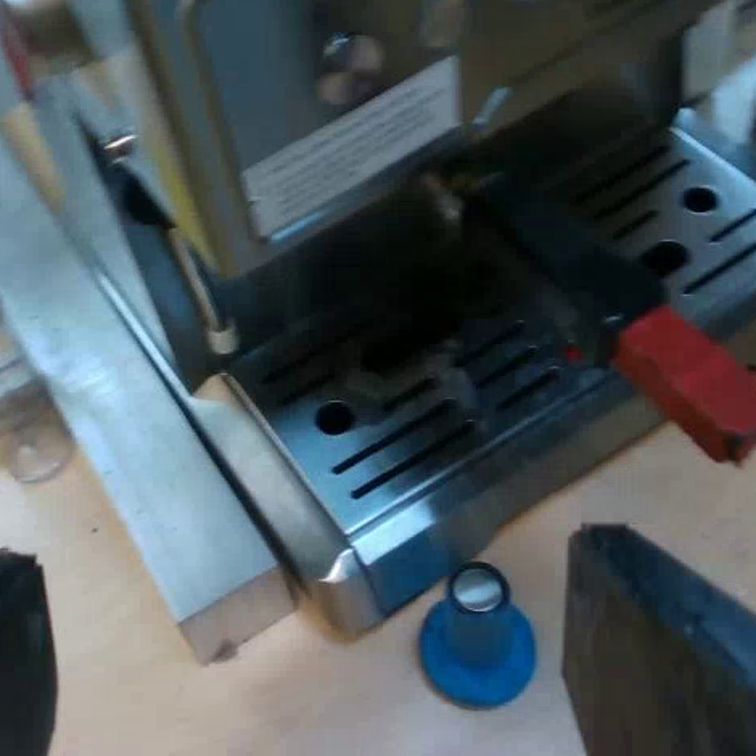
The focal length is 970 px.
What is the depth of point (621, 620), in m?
0.102
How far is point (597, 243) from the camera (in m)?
0.303
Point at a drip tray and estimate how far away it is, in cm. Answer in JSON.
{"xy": [427, 425], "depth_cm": 44.4}
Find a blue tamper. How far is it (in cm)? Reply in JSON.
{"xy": [476, 644], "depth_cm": 39.5}
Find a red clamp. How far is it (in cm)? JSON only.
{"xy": [719, 402], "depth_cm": 26.9}
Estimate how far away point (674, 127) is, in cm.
53.0
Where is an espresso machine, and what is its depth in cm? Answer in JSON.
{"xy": [438, 248], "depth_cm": 50.4}
